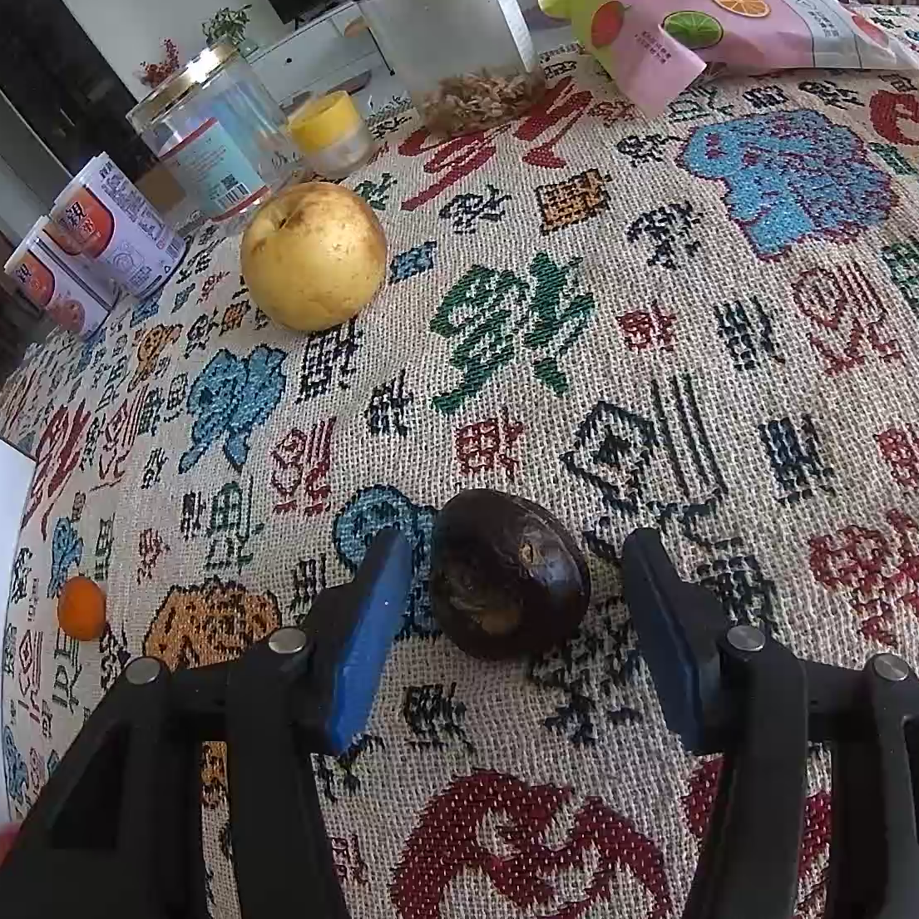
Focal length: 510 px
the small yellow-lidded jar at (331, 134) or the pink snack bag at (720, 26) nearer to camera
pink snack bag
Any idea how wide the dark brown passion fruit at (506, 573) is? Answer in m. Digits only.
0.036
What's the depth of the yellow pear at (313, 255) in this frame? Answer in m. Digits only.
0.175
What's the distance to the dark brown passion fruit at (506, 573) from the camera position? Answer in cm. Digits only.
10.4
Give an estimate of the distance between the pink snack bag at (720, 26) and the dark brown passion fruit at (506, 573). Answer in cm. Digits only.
25.1
